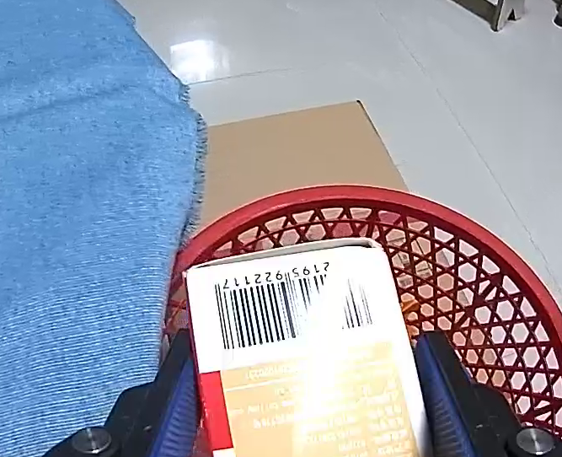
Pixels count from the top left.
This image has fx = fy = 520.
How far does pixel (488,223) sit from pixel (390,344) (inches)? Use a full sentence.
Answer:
The direct distance between pixel (390,344) and pixel (488,223) works out to 37.7 in.
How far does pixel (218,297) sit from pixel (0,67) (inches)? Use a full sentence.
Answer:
The direct distance between pixel (0,67) and pixel (218,297) works out to 10.7 in.
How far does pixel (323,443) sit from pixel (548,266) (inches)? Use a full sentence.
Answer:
The direct distance between pixel (548,266) and pixel (323,443) works out to 38.5 in.
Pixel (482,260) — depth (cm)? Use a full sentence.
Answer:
The distance between the lens and pixel (482,260) is 28.7 cm.
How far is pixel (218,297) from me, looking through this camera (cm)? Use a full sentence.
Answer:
Pixel (218,297) is at a depth of 10.8 cm.
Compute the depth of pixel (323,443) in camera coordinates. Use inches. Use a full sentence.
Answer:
Looking through the camera, pixel (323,443) is about 3.7 in away.
